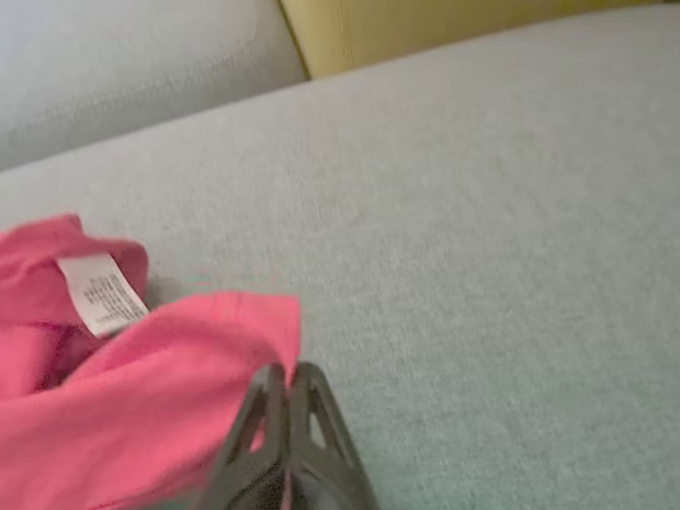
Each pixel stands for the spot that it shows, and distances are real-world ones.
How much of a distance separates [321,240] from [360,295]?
0.130 ft

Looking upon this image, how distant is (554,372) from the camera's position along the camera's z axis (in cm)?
19.2

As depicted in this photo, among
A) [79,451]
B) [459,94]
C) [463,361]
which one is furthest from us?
[459,94]

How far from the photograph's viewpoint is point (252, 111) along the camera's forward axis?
0.366 meters

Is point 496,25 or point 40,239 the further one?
point 496,25

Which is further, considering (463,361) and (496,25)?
(496,25)

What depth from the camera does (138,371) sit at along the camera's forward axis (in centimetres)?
14.1

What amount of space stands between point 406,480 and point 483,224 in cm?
12.3

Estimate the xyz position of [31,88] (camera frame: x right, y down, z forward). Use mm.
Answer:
(-299, -163, 520)

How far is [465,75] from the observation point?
1.165ft

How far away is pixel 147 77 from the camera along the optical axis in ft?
1.704

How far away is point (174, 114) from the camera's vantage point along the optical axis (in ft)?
1.717

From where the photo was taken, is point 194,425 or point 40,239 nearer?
point 194,425

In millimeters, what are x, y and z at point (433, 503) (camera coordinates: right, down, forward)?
(30, 78, 164)

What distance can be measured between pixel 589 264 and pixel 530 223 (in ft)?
0.105

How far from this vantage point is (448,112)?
321 mm

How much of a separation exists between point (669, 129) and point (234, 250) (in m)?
0.216

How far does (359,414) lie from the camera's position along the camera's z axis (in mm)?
187

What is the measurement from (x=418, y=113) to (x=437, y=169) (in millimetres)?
58

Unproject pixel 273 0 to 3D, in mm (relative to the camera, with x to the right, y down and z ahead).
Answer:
(-78, -287, 655)

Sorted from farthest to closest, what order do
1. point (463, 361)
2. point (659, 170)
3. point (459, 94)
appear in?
point (459, 94)
point (659, 170)
point (463, 361)

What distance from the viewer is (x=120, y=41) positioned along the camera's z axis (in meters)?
0.543

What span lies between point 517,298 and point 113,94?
44.3 cm
